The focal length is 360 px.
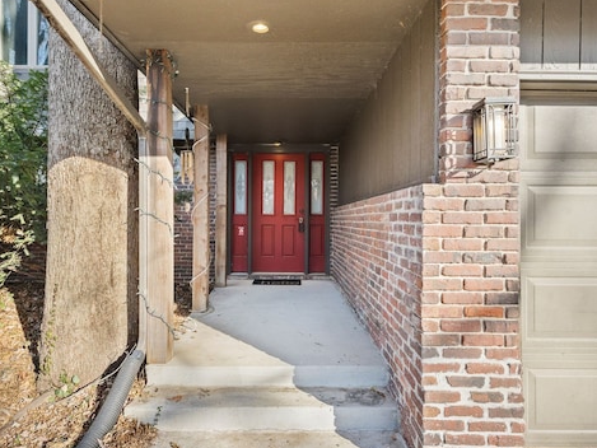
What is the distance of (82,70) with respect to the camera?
8.62 ft

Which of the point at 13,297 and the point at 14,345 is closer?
the point at 14,345

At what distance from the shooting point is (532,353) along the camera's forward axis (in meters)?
2.10

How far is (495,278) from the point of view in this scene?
190 cm

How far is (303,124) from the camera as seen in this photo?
4872 millimetres

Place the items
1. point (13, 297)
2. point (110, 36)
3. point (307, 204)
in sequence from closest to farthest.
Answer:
point (110, 36), point (13, 297), point (307, 204)

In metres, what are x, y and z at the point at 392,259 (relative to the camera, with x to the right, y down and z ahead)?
(0.64, 0.24, 2.53)

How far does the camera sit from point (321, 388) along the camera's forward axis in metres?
2.46

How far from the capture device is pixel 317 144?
6.17 m

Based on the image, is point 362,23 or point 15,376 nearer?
point 362,23

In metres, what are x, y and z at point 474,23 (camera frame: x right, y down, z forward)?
(0.89, -1.02, 1.88)

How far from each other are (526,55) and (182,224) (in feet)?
15.8

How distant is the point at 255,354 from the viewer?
272 centimetres

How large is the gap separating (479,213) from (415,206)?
307 millimetres

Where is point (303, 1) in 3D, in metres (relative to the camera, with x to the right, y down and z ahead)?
(0.02, -1.25, 2.02)

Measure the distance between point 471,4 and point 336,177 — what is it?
14.2 ft

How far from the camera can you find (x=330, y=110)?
13.9ft

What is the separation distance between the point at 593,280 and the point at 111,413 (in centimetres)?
288

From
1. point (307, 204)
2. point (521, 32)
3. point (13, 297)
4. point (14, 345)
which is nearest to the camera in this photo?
point (521, 32)

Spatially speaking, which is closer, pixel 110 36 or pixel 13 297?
pixel 110 36

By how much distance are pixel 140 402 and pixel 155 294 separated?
725 mm

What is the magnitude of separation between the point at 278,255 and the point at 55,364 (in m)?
3.94

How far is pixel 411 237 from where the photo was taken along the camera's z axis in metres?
2.09
